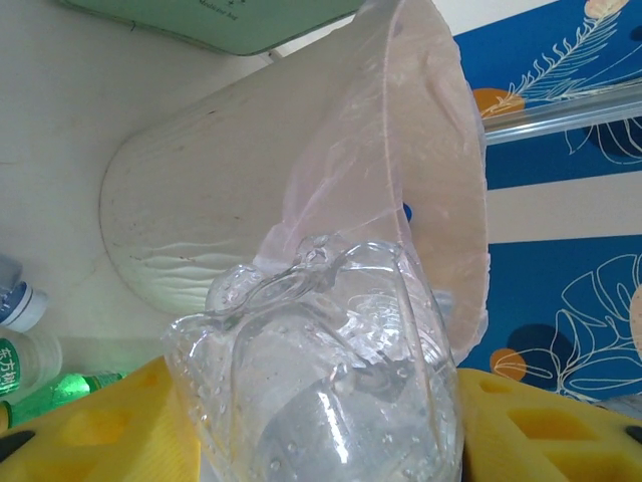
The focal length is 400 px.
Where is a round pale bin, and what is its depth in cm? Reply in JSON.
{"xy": [368, 107], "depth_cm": 19.4}
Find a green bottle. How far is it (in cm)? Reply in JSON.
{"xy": [65, 389], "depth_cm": 28.9}
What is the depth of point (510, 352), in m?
0.71
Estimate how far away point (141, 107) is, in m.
0.41
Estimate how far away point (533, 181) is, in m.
0.75
